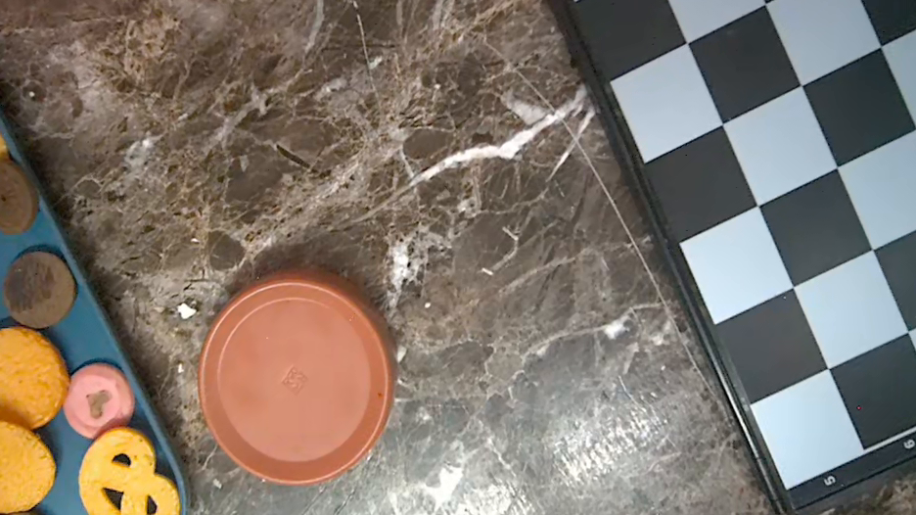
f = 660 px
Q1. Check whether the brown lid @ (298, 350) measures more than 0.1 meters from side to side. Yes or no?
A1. No

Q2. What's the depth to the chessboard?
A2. Roughly 0.244 meters.

